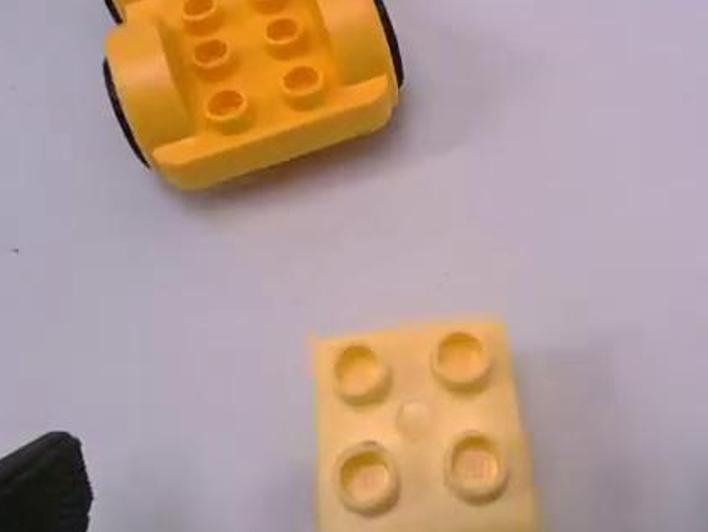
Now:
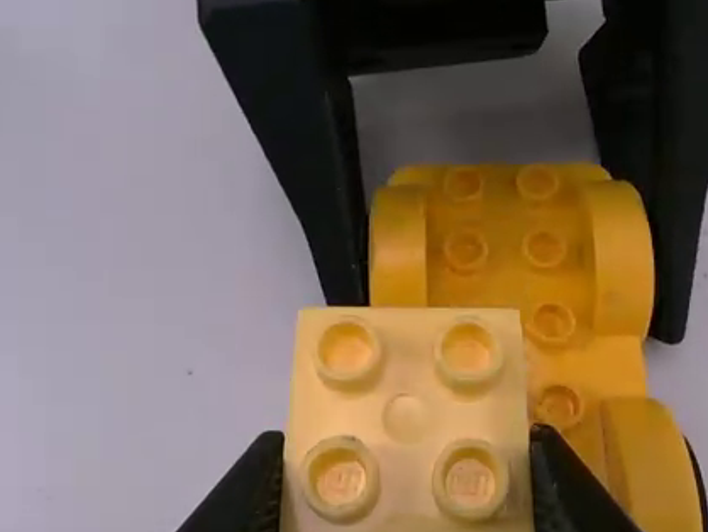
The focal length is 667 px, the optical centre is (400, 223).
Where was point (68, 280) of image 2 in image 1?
out of view
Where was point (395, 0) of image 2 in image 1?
out of view
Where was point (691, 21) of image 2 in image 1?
out of view
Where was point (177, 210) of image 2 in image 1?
out of view
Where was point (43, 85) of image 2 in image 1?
out of view
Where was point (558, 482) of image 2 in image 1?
on the gripper
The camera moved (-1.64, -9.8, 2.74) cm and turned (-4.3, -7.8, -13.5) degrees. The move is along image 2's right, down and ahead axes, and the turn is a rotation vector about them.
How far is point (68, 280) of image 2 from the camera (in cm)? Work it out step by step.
In image 1: out of view, so can't triangulate
Estimated depth: about 16.8 cm
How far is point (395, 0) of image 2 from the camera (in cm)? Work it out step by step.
In image 1: out of view, so can't triangulate
Estimated depth: about 13.7 cm
